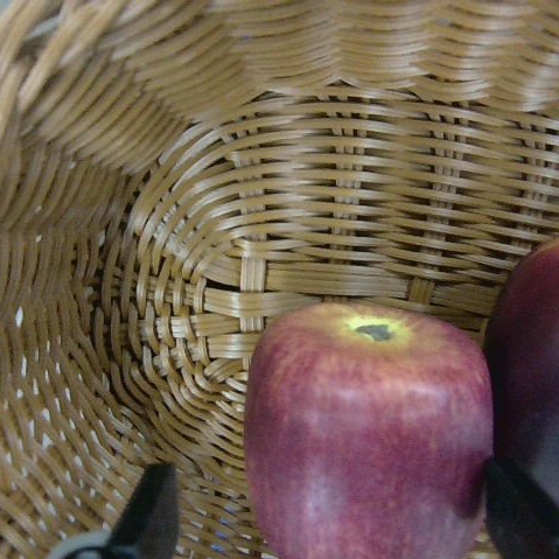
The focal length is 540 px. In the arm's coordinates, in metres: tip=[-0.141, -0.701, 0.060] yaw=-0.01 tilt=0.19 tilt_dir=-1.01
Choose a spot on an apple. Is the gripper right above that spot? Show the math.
Apple: at (370, 409)
Spot straight below the gripper: (328, 475)
Error right in the image: about 0.007 m
Error up in the image: about 0.033 m
Image right, in the arm's axes = (cos(yaw), sin(yaw)) = (cos(-0.01), sin(-0.01)) = (1.000, -0.010)
Image up, in the arm's axes = (-sin(yaw), cos(yaw)) = (0.010, 1.000)
Move = error right * image right + error up * image up = 0.007 * (1.000, -0.010) + 0.033 * (0.010, 1.000) = (0.007, 0.033) m
Goal = tip + move = (-0.141, -0.701) + (0.007, 0.033) = (-0.134, -0.668) m
Length of the move = sqrt(0.007^2 + 0.033^2) = 0.034 m
Lined up (within 0.02 m)? 0.034 >= 0.02, so no
